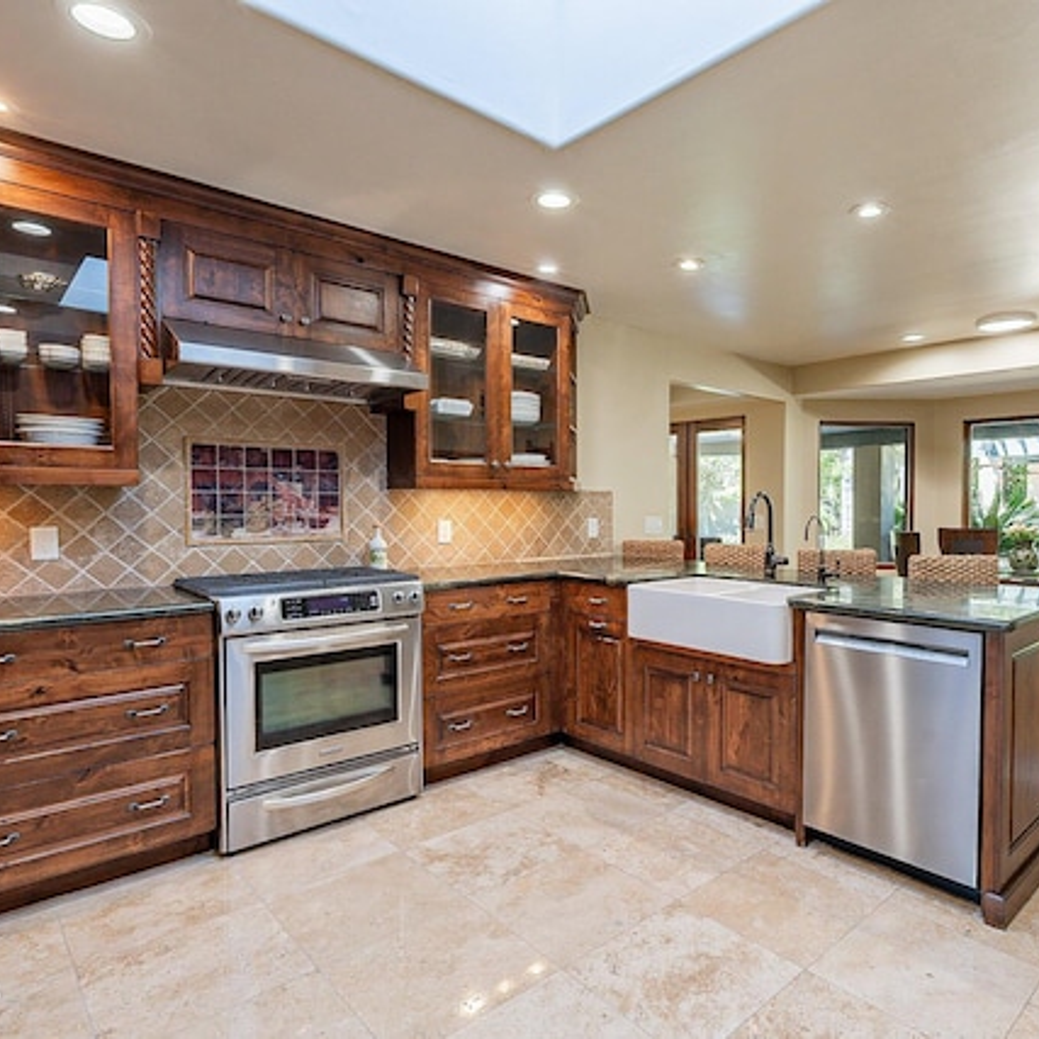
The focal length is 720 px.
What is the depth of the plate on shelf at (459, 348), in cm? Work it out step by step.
Edges: (429, 345), (482, 353)
True span: about 25.4 cm
Apparent span = sqrt((482 - 429)^2 + (353 - 345)^2) = 54 px
Distance = focal length * true span / apparent span = 720 * 25.4 / 54 = 338.7 cm
